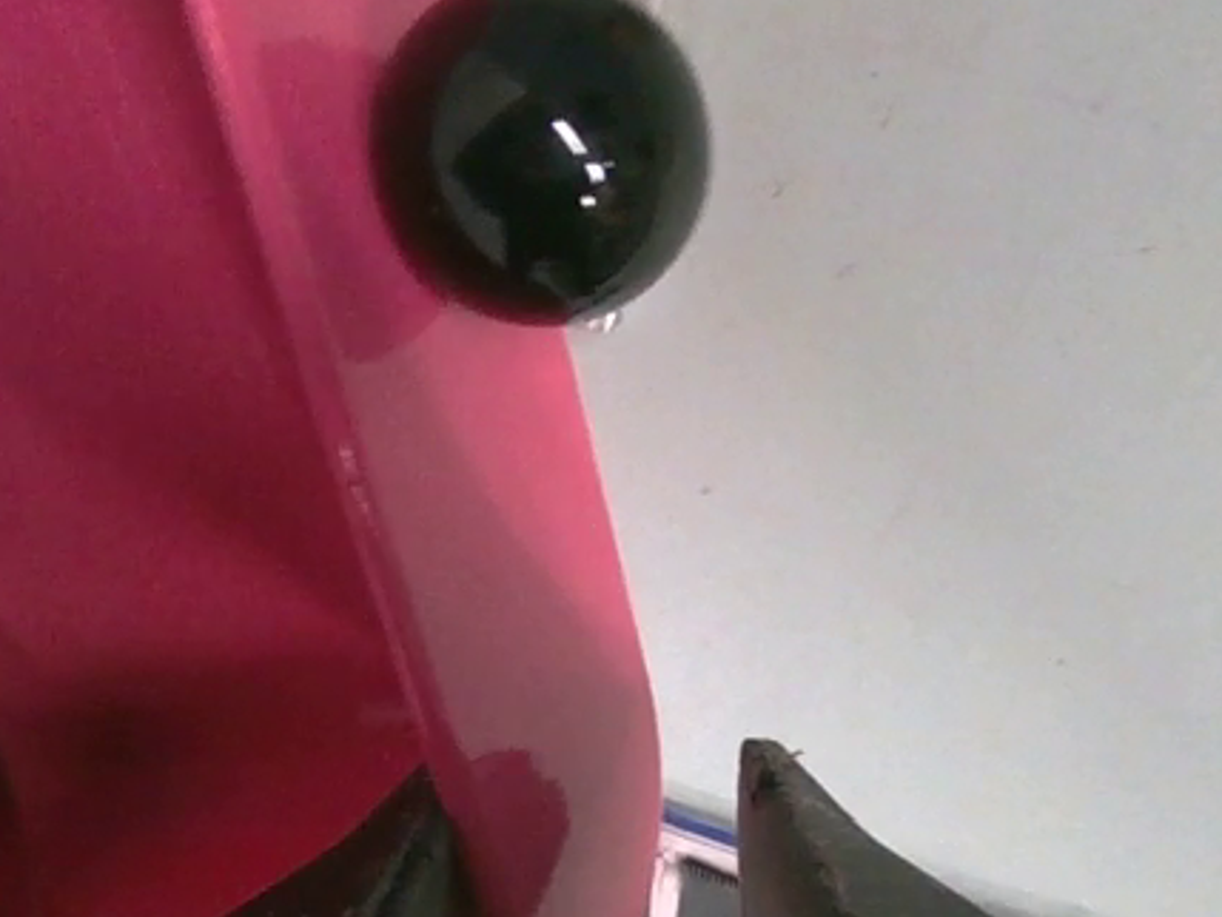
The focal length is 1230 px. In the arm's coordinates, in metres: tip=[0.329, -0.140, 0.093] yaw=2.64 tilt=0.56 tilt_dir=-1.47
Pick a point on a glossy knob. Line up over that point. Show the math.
Glossy knob: pixel (539, 101)
Going straight down, the gripper lands at: (611, 766)
Offset right in the picture ≈ 0.001 m
Offset up in the picture ≈ 0.076 m
Picture right, in the arm's axes = (cos(yaw), sin(yaw)) = (cos(2.64), sin(2.64)) = (-0.877, 0.481)
Picture up, in the arm's axes = (-sin(yaw), cos(yaw)) = (-0.481, -0.877)
Move = offset right * picture right + offset up * picture up = 0.001 * (-0.877, 0.481) + 0.076 * (-0.481, -0.877) = (-0.037, -0.066) m
Goal = tip + move = (0.329, -0.140) + (-0.037, -0.066) = (0.292, -0.206) m
Length of the move = sqrt((-0.037)^2 + (-0.066)^2) = 0.076 m
Lined up to begin with (within 0.02 m)? 0.076 >= 0.02, so no
